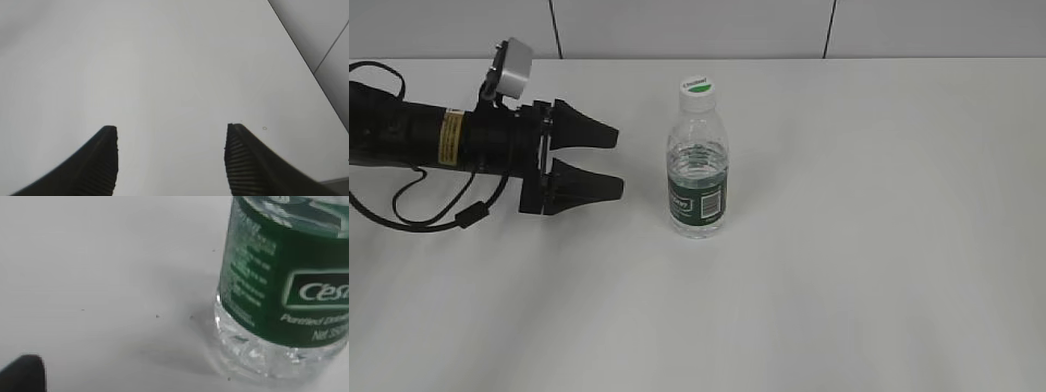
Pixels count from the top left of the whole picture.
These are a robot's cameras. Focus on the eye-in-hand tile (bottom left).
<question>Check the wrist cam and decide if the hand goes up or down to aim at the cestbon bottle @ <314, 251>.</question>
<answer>Up.</answer>
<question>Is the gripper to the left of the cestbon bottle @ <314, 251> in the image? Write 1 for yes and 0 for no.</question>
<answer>1</answer>
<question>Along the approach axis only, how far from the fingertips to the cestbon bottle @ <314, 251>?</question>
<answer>5.0 cm.</answer>
